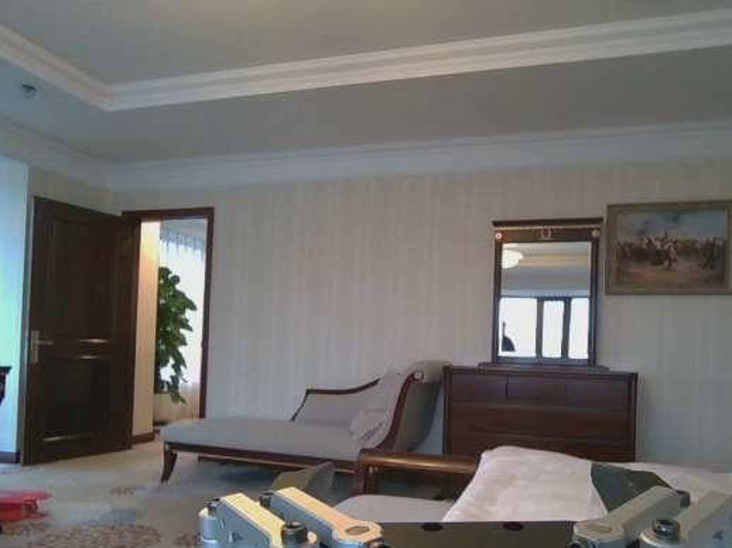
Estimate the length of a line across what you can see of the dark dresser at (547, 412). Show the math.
Actual size: about 112.0 cm
Opposite edges: (445, 408), (635, 416)
Size in the image = sqrt((635 - 445)^2 + (416 - 408)^2) = 190 px
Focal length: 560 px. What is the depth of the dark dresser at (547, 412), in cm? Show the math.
Distance from the camera = focal length * actual size / size in the image = 560 * 112.0 / 190 = 330.1 cm
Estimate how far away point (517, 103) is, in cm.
330.9
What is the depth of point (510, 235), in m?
3.794
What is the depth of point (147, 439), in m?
4.937
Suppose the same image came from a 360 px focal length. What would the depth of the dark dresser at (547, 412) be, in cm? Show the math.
Distance from the camera = focal length * actual size / size in the image = 360 * 112.0 / 190 = 212.2 cm
